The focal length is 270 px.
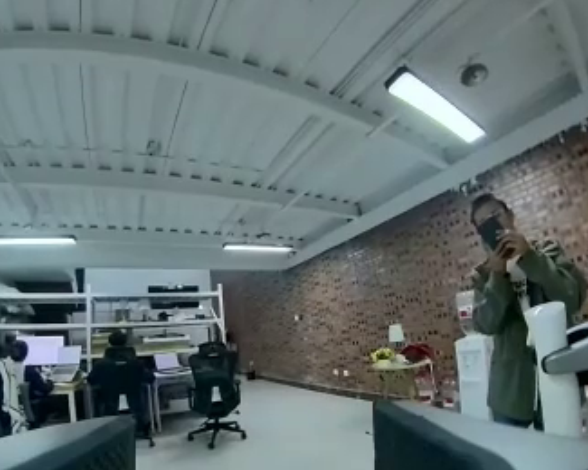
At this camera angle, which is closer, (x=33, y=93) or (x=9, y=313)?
(x=33, y=93)

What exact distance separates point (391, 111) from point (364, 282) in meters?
2.362

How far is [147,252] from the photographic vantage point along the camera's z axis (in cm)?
405.0

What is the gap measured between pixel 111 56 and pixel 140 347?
10.574ft

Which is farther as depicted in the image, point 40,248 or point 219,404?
point 40,248

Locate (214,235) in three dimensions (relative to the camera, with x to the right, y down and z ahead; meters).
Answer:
(-1.309, -0.003, 4.410)

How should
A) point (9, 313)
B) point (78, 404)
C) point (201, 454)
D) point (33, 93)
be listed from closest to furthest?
point (33, 93) < point (201, 454) < point (78, 404) < point (9, 313)

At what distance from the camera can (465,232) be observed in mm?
2877

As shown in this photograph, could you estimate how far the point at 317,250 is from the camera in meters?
4.819

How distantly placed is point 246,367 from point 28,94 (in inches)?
274.60

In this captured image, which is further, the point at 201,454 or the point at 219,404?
the point at 219,404

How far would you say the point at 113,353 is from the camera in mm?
2180

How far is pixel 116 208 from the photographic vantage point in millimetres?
3117

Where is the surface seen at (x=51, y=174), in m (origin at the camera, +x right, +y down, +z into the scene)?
(-2.313, -0.683, 2.070)

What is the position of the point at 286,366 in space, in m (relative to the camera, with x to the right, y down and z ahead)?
(-0.102, 2.690, 5.220)

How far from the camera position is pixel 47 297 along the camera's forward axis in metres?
2.824

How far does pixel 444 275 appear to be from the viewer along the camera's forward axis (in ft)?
9.864

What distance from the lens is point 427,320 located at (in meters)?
3.074

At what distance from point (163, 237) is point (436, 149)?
12.738ft

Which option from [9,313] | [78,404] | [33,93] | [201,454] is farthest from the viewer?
[9,313]

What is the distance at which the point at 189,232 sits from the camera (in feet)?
13.710

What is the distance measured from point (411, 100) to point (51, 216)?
4.140 m

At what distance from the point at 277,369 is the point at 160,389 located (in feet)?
9.657
